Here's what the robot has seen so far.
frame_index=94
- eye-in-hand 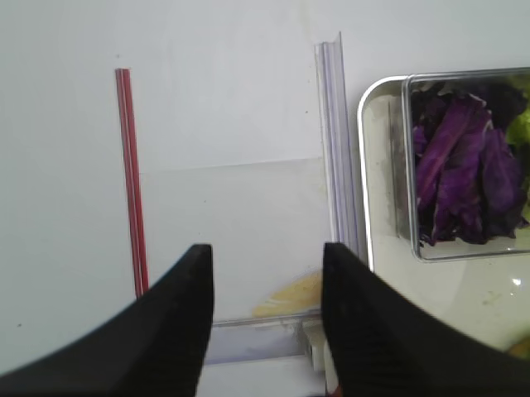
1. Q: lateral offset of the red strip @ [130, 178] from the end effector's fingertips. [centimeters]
10.9 cm to the left
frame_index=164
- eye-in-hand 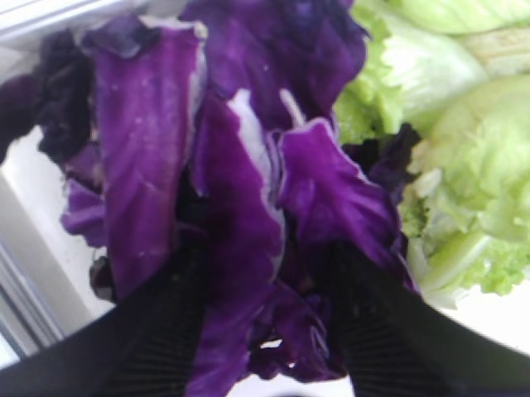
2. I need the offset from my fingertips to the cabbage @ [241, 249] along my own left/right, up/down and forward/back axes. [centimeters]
0.8 cm to the left / 1.1 cm up / 0.4 cm back
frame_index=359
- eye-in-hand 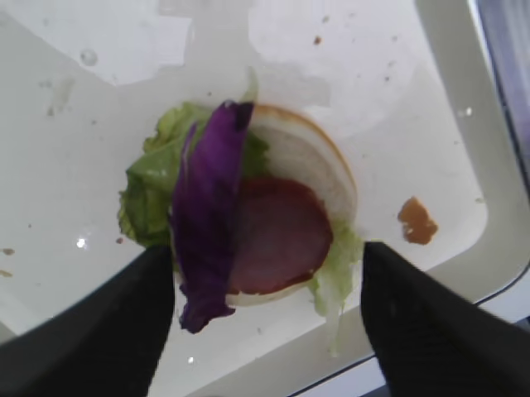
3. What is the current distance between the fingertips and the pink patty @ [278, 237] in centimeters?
approximately 3.3 cm
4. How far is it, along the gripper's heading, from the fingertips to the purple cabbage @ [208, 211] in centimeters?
approximately 2.2 cm
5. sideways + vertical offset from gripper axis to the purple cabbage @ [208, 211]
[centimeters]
2.0 cm to the left / 1.0 cm up
